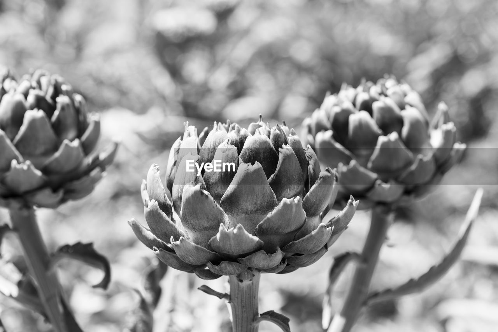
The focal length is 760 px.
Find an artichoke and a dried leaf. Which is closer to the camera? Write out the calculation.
Artichoke: at (240, 203), depth ≈ 36.6 cm
Dried leaf: at (437, 268), depth ≈ 51.9 cm
Comparison: 36.6 < 51.9
Closer to the camera: artichoke
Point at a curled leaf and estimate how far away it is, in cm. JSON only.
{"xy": [85, 257], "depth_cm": 48.9}
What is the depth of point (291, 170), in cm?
37.1
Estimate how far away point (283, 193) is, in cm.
37.4
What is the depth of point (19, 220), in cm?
48.8
